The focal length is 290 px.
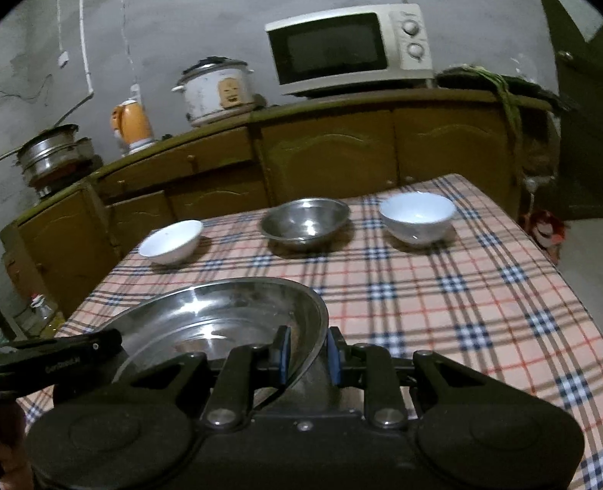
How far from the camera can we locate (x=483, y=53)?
33.75 inches

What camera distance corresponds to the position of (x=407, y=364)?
0.084m

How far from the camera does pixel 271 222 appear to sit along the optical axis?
1.814ft

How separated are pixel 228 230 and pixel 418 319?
480mm

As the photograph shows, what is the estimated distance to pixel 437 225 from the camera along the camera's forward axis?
0.391m

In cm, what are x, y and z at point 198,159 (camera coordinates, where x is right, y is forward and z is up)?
(-31.8, 82.3, 27.0)

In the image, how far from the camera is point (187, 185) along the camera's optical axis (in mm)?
903

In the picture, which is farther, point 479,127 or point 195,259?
point 479,127

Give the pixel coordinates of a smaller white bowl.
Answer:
[417,217]

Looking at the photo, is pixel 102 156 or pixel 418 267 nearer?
pixel 418 267

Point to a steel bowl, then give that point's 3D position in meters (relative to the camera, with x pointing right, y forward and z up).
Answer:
(305, 223), at (0.009, 0.567, 0.043)

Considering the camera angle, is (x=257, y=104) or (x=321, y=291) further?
(x=257, y=104)

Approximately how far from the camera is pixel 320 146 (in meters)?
0.766

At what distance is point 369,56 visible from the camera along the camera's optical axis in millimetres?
673

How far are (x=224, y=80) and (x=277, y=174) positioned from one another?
0.427 meters

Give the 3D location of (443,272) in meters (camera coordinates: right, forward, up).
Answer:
(0.206, 0.379, -0.037)

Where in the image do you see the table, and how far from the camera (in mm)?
(438,303), 326 mm

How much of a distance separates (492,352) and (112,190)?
4.122ft

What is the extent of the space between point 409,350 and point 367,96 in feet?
2.103

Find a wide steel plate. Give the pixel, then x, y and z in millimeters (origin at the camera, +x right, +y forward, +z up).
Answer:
(211, 311), at (-74, 223, -54)

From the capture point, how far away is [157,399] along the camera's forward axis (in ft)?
0.181
